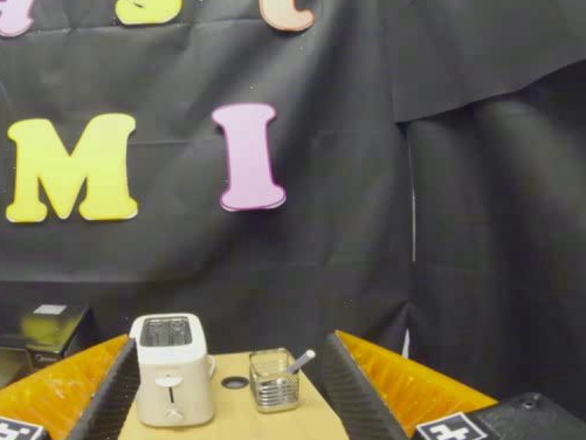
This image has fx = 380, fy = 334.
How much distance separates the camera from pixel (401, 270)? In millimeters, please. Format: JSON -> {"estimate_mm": 1027}
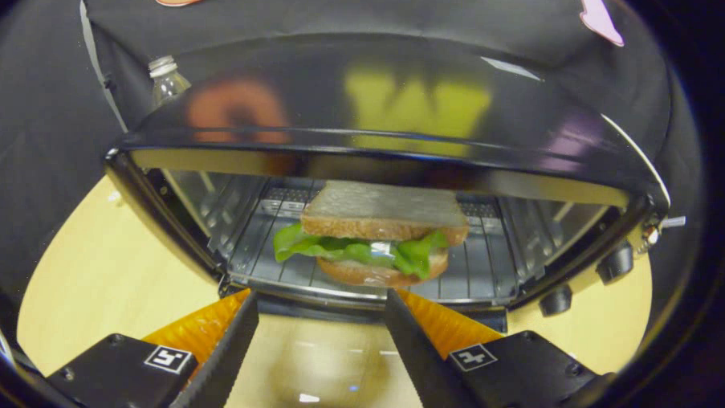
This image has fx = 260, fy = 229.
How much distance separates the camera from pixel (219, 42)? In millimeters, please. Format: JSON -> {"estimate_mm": 364}
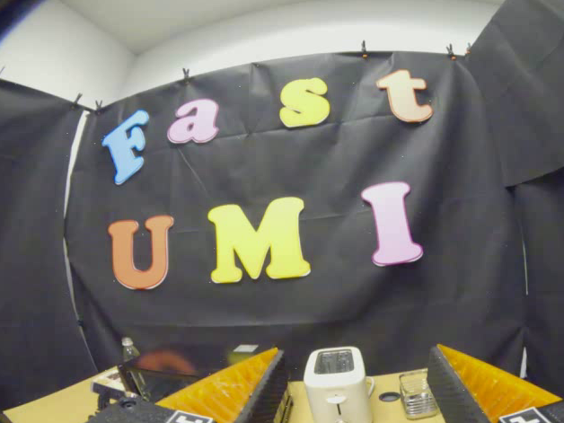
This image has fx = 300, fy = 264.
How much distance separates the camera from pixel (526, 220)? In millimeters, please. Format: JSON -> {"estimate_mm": 658}
